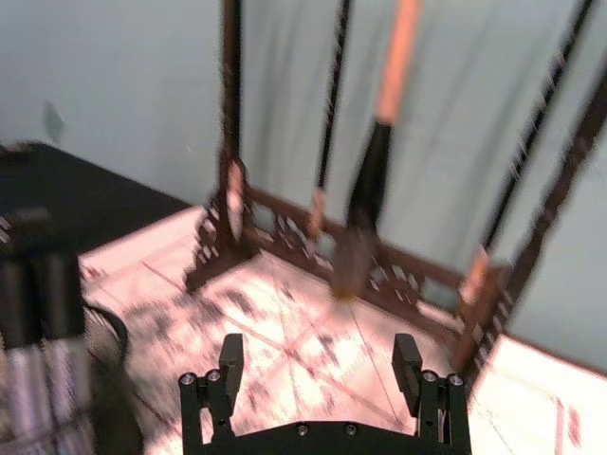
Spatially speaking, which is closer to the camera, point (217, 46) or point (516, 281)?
point (516, 281)

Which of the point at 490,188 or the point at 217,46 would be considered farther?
the point at 217,46

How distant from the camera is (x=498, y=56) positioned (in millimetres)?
292

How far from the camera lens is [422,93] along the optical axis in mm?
332

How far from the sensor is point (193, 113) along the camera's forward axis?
0.49 m

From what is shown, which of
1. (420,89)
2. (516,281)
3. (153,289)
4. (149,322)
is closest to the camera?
(516,281)

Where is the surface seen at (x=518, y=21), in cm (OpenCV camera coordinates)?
(16.2, -15.6, 27.8)

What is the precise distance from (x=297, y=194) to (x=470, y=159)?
200 mm

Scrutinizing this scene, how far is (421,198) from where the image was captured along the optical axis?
0.36m

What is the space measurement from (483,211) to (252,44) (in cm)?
30.4

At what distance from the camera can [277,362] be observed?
33.8cm

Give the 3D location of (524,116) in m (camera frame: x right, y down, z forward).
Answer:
(0.177, -0.090, 0.296)

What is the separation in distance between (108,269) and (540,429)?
452mm

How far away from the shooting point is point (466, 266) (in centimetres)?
36.0

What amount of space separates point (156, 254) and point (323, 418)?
0.921 feet

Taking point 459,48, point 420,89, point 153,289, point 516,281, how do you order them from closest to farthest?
point 516,281 → point 459,48 → point 420,89 → point 153,289

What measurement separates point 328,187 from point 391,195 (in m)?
0.07

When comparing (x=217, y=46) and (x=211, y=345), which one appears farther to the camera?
(x=217, y=46)

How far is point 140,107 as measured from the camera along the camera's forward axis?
1.756 ft

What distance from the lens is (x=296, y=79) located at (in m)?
0.40

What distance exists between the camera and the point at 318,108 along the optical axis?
39.7 centimetres

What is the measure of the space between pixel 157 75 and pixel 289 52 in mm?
209

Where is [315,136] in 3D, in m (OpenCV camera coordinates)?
(0.012, -0.101, 0.410)
